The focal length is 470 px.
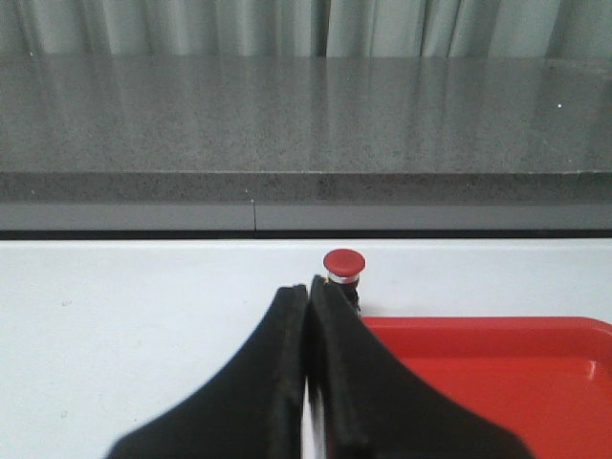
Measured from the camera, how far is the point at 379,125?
0.679 metres

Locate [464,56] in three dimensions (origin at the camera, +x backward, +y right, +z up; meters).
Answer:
(-1.087, 0.362, 0.349)

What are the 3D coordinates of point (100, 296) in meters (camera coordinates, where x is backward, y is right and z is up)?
(-0.496, -0.216, -0.093)

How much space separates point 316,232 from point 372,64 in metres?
0.554

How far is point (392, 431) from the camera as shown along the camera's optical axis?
0.201ft

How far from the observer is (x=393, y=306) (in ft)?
1.598

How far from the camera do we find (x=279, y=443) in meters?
0.061

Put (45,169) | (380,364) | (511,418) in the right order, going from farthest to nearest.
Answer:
1. (45,169)
2. (511,418)
3. (380,364)

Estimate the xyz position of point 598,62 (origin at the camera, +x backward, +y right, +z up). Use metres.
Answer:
(-1.041, 0.642, 0.321)

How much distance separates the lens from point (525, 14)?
42.32 inches

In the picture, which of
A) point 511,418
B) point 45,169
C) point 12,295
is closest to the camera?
point 511,418

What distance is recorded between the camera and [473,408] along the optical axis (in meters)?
0.380

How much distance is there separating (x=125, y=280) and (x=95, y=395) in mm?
149

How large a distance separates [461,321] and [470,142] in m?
0.283

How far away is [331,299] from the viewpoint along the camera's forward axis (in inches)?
4.42

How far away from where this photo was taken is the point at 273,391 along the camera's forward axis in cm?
7.2

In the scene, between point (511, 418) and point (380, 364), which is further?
point (511, 418)

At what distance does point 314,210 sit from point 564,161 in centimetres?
30.8

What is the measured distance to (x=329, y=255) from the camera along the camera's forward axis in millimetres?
434

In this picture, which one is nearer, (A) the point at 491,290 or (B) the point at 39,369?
(B) the point at 39,369

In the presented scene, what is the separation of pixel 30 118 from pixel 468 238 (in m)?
0.635

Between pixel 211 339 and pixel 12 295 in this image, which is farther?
pixel 12 295

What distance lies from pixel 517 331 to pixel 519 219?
208mm
